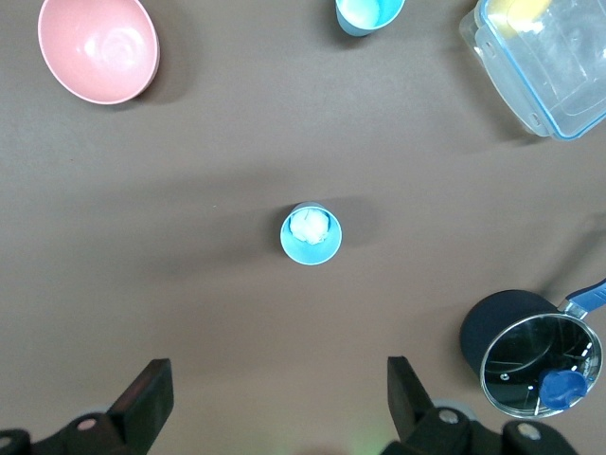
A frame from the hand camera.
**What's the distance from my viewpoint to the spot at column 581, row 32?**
0.434 metres

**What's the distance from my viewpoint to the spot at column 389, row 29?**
0.466 metres

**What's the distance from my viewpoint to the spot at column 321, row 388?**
0.622 metres

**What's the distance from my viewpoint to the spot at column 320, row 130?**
0.501 metres

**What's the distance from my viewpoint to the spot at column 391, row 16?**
0.407 metres

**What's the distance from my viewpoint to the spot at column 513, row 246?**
0.551 metres

